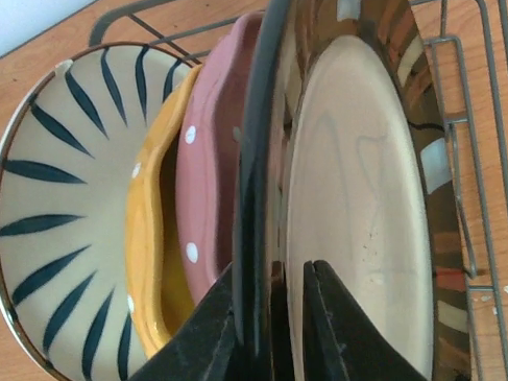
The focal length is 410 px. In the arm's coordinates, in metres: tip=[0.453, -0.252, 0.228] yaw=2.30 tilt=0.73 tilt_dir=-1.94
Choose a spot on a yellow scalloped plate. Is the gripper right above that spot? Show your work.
Yellow scalloped plate: at (160, 299)
Where the gripper would land: (344, 260)
Offset right in the picture ≈ -0.055 m
Offset up in the picture ≈ -0.012 m
Picture right, in the arm's axes = (cos(yaw), sin(yaw)) = (cos(2.30), sin(2.30)) = (-0.666, 0.746)
Picture up, in the arm's axes = (-sin(yaw), cos(yaw)) = (-0.746, -0.666)
Move = offset right · picture right + offset up · picture up = -0.055 · (-0.666, 0.746) + (-0.012) · (-0.746, -0.666) = (0.046, -0.033) m
Goal = tip + move = (0.453, -0.252) + (0.046, -0.033) = (0.499, -0.285) m
Length of the move = √(0.046² + (-0.033)²) = 0.057 m
Lined up (within 0.02 m)? 0.057 ≥ 0.02, so no
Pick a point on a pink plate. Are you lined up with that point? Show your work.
Pink plate: at (209, 147)
Where the gripper would land: (344, 260)
Offset right in the picture ≈ -0.034 m
Offset up in the picture ≈ 0.038 m
Picture right, in the arm's axes = (cos(yaw), sin(yaw)) = (cos(2.30), sin(2.30)) = (-0.666, 0.746)
Picture up, in the arm's axes = (-sin(yaw), cos(yaw)) = (-0.746, -0.666)
Move = offset right · picture right + offset up · picture up = -0.034 · (-0.666, 0.746) + 0.038 · (-0.746, -0.666) = (-0.006, -0.051) m
Goal = tip + move = (0.453, -0.252) + (-0.006, -0.051) = (0.447, -0.303) m
Length of the move = √((-0.006)² + (-0.051)²) = 0.051 m
Lined up (within 0.02 m)? 0.051 ≥ 0.02, so no
